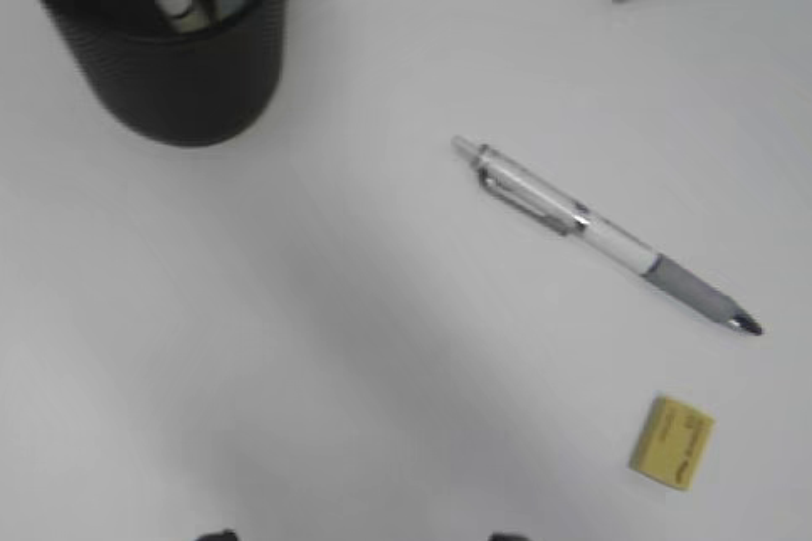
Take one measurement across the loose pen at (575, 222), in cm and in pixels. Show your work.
Real span ≈ 14.5 cm
Opposite edges: (456, 148), (754, 335)
Span in pixels = √((754 − 456)² + (335 − 148)²) = 352 px
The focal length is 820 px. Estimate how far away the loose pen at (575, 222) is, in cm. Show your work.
Depth = focal length × real span / span in pixels = 820 × 14.5 / 352 = 33.8 cm
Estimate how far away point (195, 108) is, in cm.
29.1
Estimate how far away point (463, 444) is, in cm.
32.9
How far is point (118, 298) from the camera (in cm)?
31.4
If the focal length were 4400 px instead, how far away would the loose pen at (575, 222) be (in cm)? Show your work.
Depth = focal length × real span / span in pixels = 4400 × 14.5 / 352 = 181.2 cm
